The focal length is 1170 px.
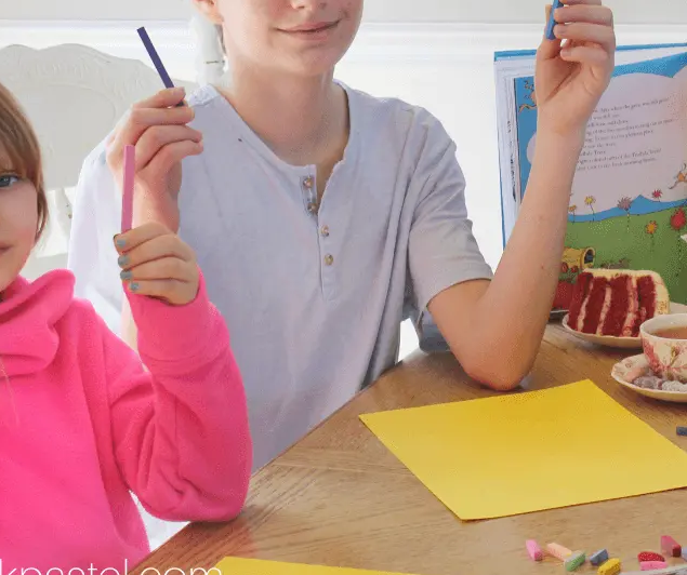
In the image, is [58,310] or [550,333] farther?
[550,333]

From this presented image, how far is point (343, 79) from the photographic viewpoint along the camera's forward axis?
2642 millimetres

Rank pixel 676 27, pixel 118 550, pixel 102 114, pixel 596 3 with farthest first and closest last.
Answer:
pixel 676 27 → pixel 102 114 → pixel 596 3 → pixel 118 550

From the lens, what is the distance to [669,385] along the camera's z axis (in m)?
1.09

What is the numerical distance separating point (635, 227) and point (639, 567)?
678mm

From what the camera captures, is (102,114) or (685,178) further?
(102,114)

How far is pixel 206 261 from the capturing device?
1305 mm

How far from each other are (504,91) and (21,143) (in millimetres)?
612

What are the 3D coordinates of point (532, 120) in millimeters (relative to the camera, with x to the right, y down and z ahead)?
(221, -195, 1360)

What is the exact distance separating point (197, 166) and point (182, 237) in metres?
0.08

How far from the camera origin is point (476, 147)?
2585mm

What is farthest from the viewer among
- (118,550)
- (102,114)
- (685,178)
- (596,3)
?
(102,114)

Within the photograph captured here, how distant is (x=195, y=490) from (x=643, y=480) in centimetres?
35

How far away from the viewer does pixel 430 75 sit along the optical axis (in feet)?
8.36

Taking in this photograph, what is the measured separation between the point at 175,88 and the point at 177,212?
17 centimetres

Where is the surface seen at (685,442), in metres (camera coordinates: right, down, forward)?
(0.29, 0.13, 1.00)

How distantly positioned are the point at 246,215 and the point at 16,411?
0.44 meters

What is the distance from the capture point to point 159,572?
81 cm

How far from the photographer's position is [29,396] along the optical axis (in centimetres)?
96

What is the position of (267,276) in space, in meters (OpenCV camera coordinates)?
(-0.08, -0.01, 1.31)

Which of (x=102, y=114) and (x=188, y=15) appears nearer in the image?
(x=102, y=114)

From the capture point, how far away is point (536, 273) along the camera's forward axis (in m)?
1.21

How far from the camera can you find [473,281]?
128 cm
